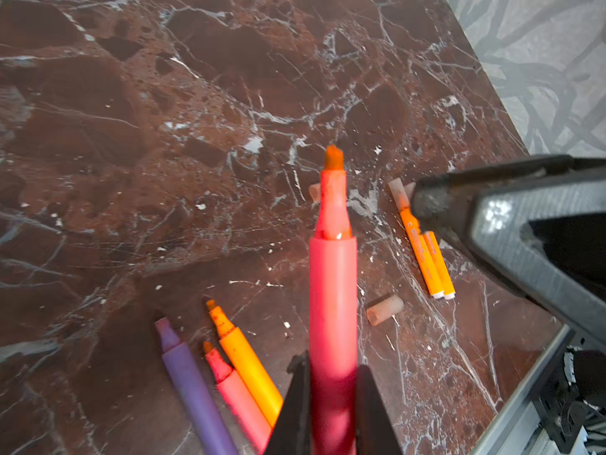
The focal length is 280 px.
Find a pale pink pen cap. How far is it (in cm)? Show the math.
Pixel: (391, 306)
Edge pixels: (367, 319), (402, 300)
Apparent size = √((402 − 367)² + (319 − 300)²) = 40 px
Real size ≈ 3.9 cm
Depth = focal length × real size / apparent size = 280 × 3.9 / 40 = 27.3 cm
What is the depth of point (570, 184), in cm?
8.2
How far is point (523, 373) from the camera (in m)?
0.35
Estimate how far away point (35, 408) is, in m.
0.15
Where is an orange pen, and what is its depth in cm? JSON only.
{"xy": [396, 186], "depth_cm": 33.8}
